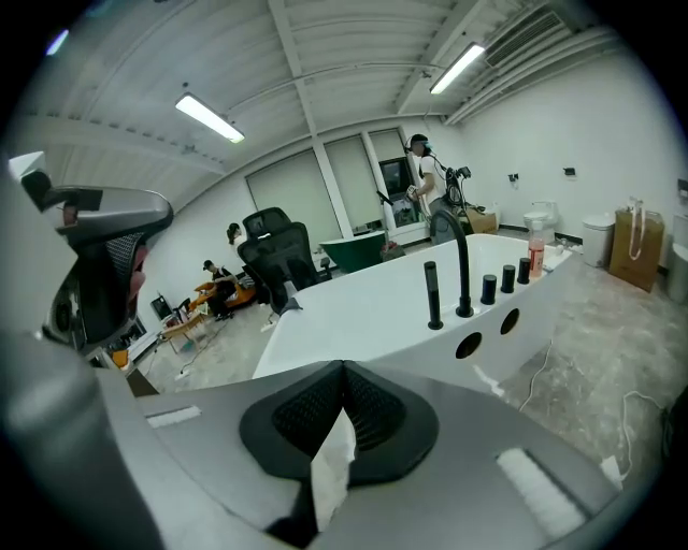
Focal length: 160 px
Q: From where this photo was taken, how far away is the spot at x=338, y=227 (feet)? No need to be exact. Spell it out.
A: eleven feet
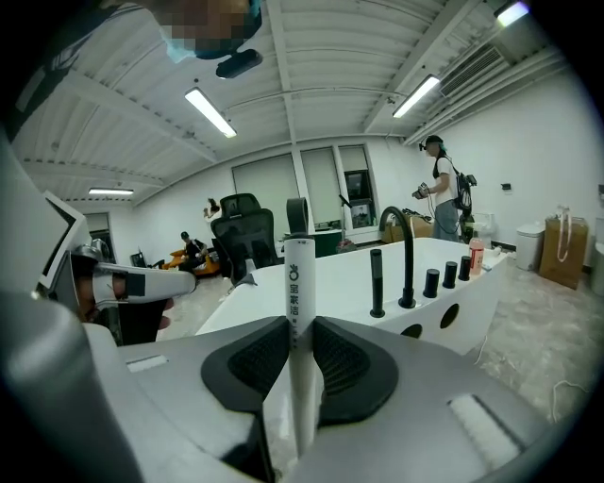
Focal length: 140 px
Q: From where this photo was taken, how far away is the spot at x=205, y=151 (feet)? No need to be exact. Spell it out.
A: seven feet
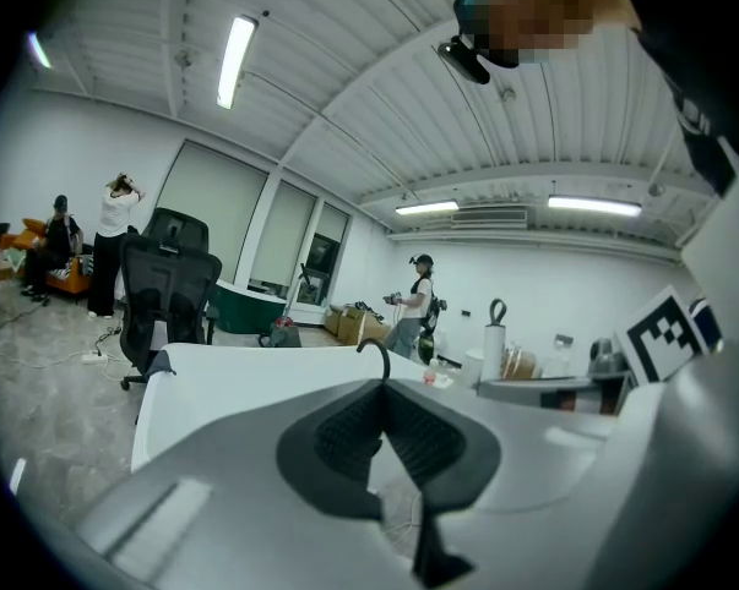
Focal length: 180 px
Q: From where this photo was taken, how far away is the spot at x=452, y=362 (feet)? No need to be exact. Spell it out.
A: ten feet
